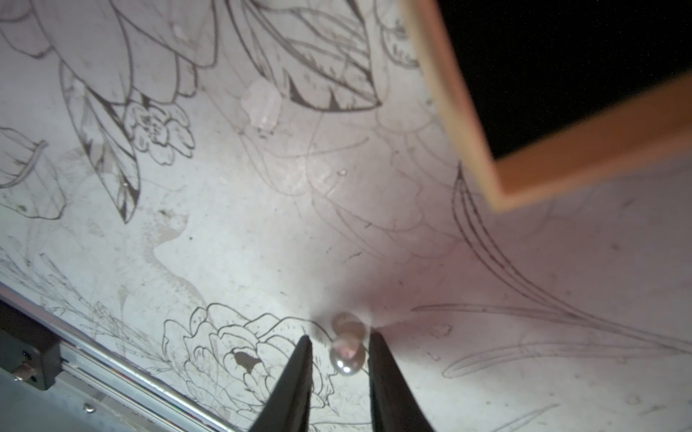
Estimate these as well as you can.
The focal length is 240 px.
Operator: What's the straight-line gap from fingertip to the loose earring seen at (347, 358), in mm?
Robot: 4 mm away.
